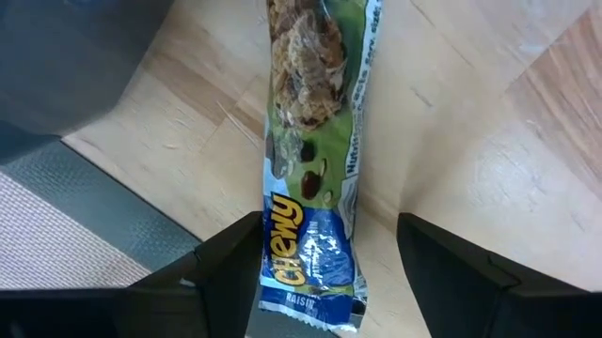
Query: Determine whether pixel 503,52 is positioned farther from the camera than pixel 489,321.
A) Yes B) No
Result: A
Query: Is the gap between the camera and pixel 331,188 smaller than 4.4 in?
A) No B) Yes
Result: B
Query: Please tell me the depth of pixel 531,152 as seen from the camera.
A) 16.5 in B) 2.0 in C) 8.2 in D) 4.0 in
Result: D
